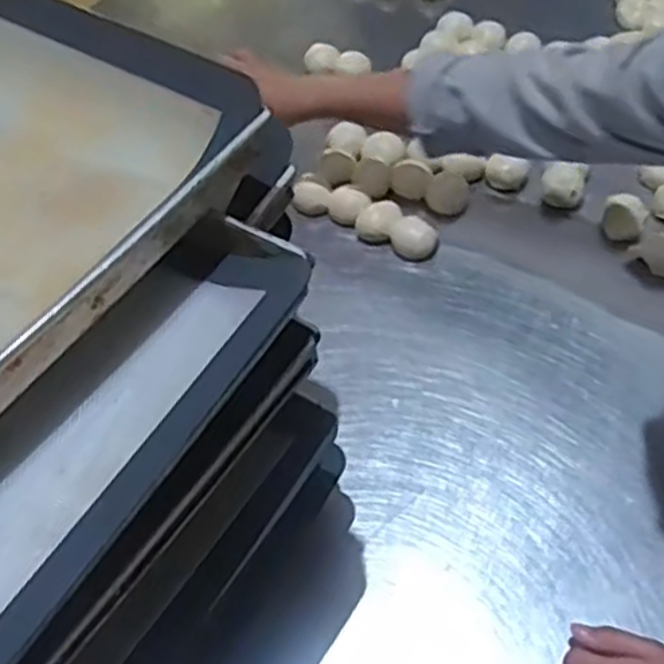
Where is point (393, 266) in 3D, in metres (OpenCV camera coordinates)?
(0.060, -0.064, 0.810)

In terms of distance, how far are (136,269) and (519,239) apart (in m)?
0.512

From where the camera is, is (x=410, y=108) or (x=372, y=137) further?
(x=372, y=137)

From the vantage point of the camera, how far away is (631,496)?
649mm

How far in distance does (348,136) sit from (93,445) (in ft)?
1.861

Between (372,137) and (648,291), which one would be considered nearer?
(648,291)

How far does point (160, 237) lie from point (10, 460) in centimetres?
13.2

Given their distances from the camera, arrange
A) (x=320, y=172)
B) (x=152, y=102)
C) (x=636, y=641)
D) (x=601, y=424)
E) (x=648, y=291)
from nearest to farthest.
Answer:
(x=152, y=102)
(x=636, y=641)
(x=601, y=424)
(x=648, y=291)
(x=320, y=172)

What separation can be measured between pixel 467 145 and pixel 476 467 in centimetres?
27.5

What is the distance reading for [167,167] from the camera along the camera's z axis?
47.5cm

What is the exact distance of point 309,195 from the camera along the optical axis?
2.800 feet

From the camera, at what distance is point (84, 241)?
445mm

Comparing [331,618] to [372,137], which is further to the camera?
[372,137]

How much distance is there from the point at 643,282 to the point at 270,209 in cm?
43.9

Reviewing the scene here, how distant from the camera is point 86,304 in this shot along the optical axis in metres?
0.400

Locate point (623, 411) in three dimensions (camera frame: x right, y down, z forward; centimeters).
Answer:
(24.3, 6.7, 68.8)

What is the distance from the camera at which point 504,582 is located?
624 mm

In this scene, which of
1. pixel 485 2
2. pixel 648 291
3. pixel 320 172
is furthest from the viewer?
pixel 485 2

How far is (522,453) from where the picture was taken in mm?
679

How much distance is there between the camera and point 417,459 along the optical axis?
2.252 feet

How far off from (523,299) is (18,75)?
48.1cm

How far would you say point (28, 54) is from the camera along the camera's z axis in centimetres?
52.6

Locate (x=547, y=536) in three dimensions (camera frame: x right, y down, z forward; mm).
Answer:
(167, 159, 639)
